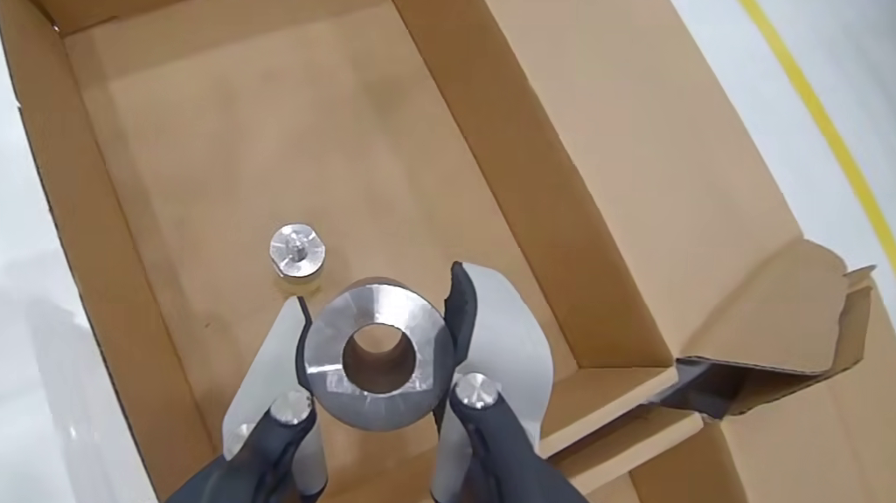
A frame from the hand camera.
**Before I pick it up, is the small hex bolt wider than 4.8cm? (yes/no)**
No

**Which one is more distant from the lens: the small hex bolt or the open cardboard box?**
The open cardboard box

